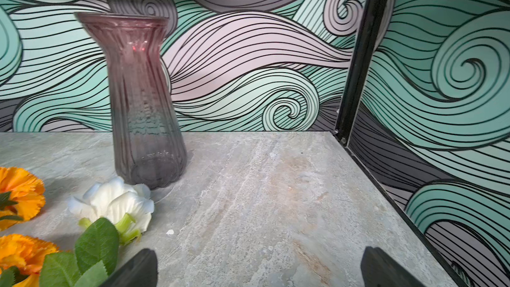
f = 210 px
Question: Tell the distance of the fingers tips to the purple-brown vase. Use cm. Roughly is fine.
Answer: 25 cm

